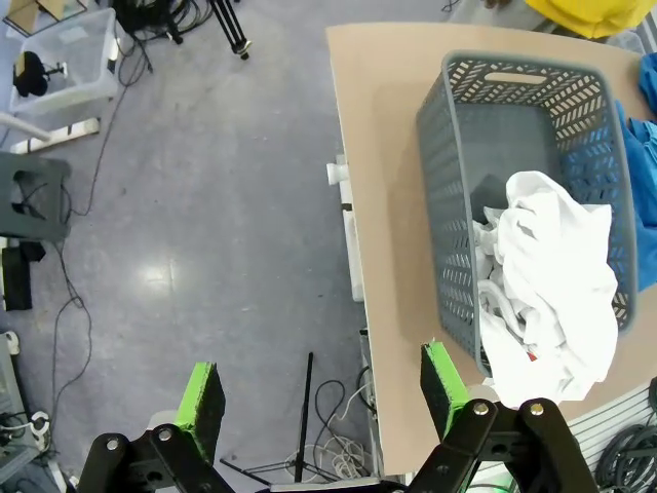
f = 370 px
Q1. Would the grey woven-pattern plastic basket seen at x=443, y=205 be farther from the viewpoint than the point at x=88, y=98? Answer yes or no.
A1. no

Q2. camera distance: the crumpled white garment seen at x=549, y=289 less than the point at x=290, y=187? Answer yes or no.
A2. yes

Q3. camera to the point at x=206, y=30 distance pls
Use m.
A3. 1.26 meters

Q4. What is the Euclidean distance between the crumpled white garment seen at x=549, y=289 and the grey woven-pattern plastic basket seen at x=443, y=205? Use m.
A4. 0.14 meters

